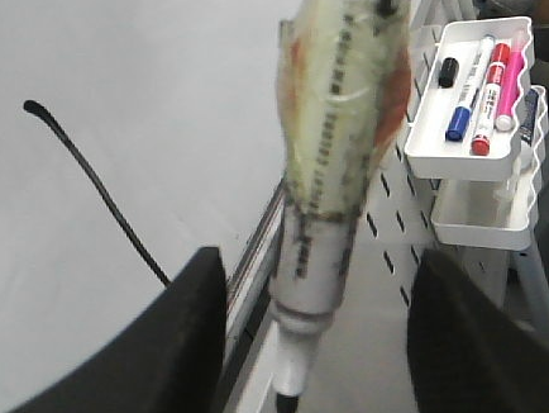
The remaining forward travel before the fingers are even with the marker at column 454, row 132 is 0.40 m.
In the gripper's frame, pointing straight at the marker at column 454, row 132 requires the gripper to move down.
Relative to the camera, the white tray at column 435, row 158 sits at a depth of 0.51 m.
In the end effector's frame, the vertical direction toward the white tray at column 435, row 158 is down.
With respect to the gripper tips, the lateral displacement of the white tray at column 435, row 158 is 0.10 m right.
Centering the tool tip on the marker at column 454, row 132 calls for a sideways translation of 0.12 m right.
